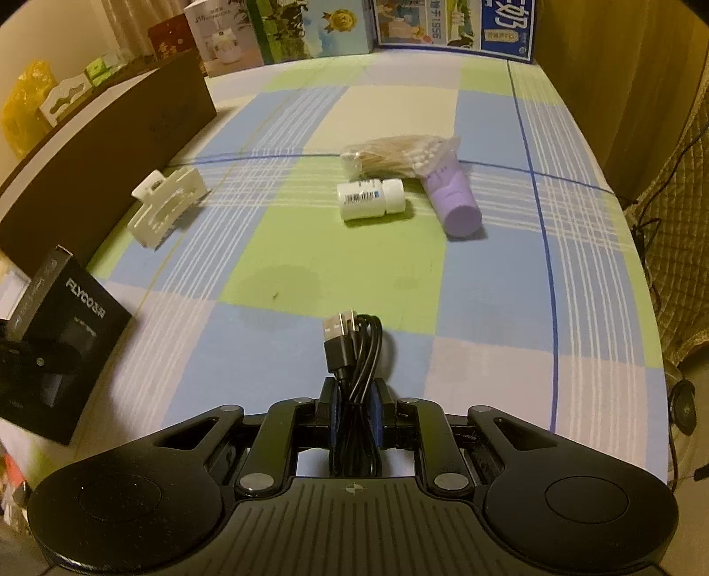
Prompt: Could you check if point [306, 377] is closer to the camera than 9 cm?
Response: no

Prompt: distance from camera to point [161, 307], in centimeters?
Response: 22.6

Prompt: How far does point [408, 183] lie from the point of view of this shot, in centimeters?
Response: 25.8

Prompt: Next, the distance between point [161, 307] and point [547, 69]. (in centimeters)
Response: 76.9

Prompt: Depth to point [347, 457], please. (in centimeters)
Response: 12.3

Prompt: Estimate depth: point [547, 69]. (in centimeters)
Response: 46.3

